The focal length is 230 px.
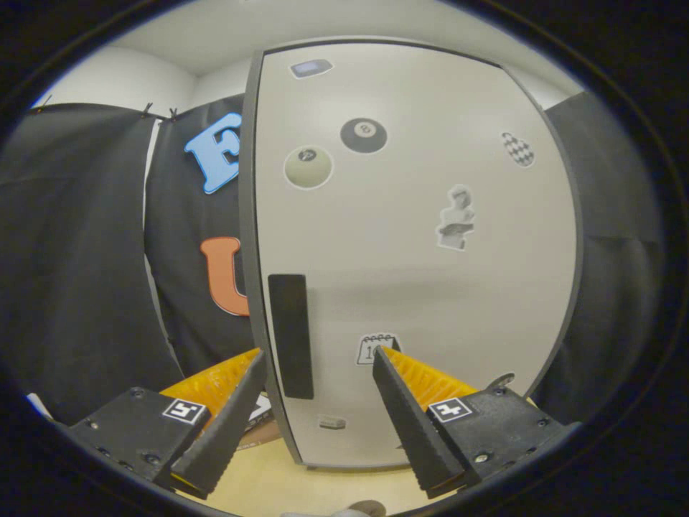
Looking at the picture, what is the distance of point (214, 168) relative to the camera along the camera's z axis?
2.605 ft

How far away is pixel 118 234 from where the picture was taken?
62.4cm

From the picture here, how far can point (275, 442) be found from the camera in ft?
1.221

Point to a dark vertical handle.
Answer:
[289,335]

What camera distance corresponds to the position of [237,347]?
78.3 cm

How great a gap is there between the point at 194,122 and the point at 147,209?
1.809ft

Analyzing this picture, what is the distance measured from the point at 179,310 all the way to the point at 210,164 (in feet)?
2.393

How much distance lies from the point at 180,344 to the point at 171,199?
0.750 m

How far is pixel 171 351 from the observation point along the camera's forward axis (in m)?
0.793

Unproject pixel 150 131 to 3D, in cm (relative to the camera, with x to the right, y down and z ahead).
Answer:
(-97.2, -80.2, 72.2)

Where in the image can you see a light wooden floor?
(279, 481)

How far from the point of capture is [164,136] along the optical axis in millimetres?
794

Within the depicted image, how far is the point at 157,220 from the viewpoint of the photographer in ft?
2.566

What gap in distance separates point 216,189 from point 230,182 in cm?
6.8

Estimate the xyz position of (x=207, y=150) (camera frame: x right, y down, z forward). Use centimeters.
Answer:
(-57.3, -55.2, 79.1)

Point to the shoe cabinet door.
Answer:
(415, 273)

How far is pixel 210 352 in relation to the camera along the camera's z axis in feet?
2.612
